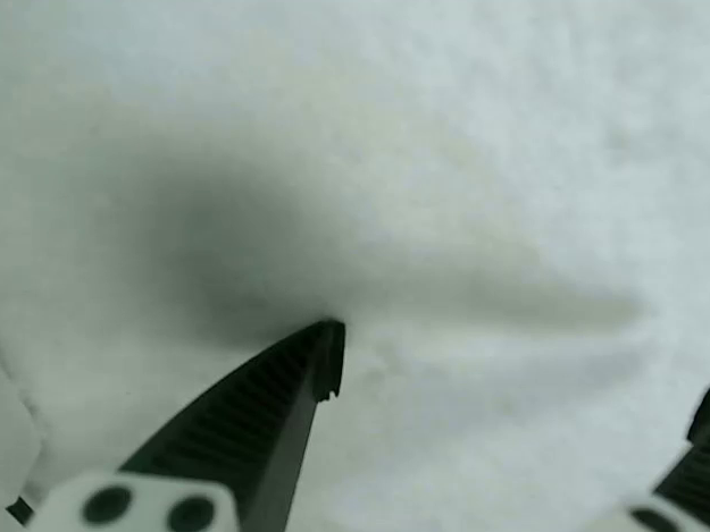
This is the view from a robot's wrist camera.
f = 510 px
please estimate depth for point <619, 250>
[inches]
5 inches.
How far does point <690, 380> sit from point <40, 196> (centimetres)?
18 centimetres.
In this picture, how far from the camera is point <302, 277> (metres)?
0.13 metres.
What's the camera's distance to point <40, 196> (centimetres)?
12 centimetres.
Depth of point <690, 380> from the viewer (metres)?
0.15 metres.
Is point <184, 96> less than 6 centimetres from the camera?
Nope.
